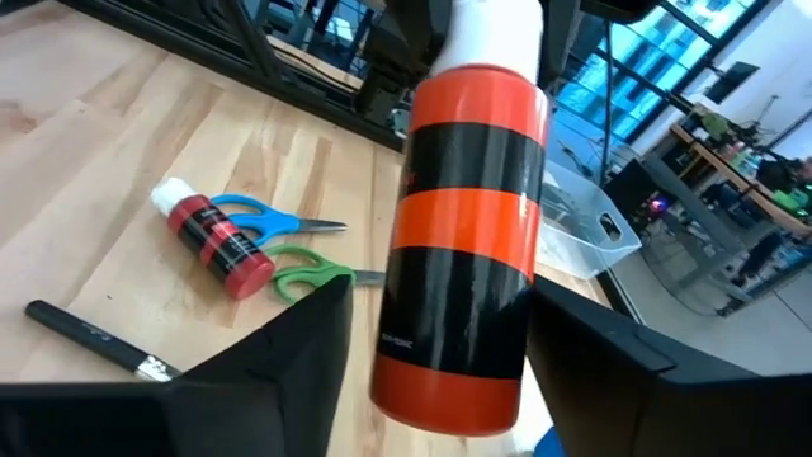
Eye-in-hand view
Looking at the image, how far left or right of the fingertips is the bottle at (x=232, y=258)?
A) 12.3 cm to the right
B) 12.3 cm to the left
Answer: B
what sideways move puts the gripper in line with the handle at (x=48, y=315)?
A) 19.7 cm to the right
B) 19.7 cm to the left
Answer: B
How far forward, along the gripper's axis, is the bottle at (x=232, y=258) from the tips of the jaws?
A) 15.0 cm
B) 22.1 cm
Answer: A
On the wrist camera, does the arm need to shift up or down to be pointed dead at the handle at (x=48, y=315)?
A) down
B) up
Answer: A
